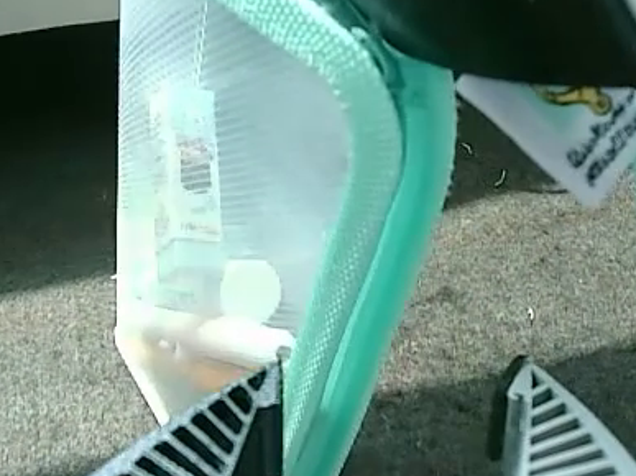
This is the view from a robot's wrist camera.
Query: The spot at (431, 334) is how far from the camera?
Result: It's 34.4 cm away.
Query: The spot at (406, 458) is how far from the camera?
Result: It's 31.0 cm away.
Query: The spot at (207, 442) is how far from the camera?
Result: It's 10.7 cm away.
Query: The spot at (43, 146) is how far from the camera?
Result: It's 44.9 cm away.
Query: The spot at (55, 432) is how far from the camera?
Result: It's 32.5 cm away.
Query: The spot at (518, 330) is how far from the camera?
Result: It's 34.1 cm away.
